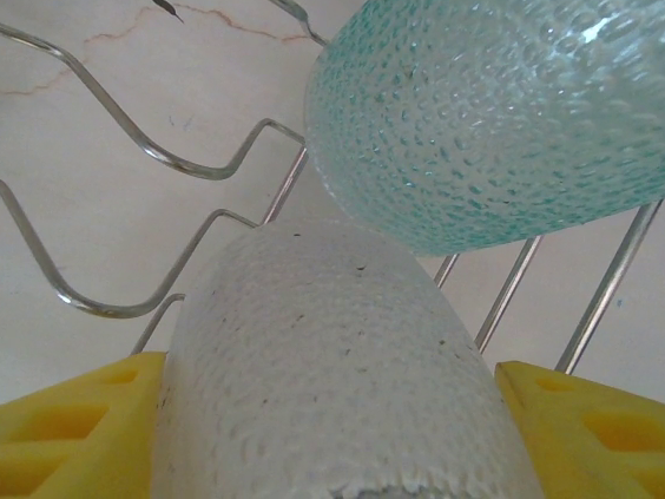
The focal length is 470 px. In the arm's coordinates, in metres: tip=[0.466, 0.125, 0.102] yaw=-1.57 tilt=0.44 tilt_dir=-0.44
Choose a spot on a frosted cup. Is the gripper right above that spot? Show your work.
Frosted cup: at (336, 369)
Spot straight below the gripper: (296, 290)
Gap right in the picture ≈ -0.007 m, ignoring height (the point only appears right of the landing spot because of the viewpoint)
Gap up in the picture ≈ 0.015 m, ignoring height (the point only appears below the landing spot because of the viewpoint)
Picture right, in the arm's axes = (cos(yaw), sin(yaw)) = (cos(-1.57), sin(-1.57)) = (0.001, -1.000)
Picture up, in the arm's axes = (-sin(yaw), cos(yaw)) = (1.000, 0.001)
Move = gap right × picture right + gap up × picture up = -0.007 × (0.001, -1.000) + 0.015 × (1.000, 0.001) = (0.015, 0.007) m
New position = tip + move = (0.466, 0.125) + (0.015, 0.007) = (0.481, 0.132) m
Distance to move = √(0.015² + 0.007²) = 0.017 m
Lined up (within 0.02 m)? 0.017 < 0.02, so yes
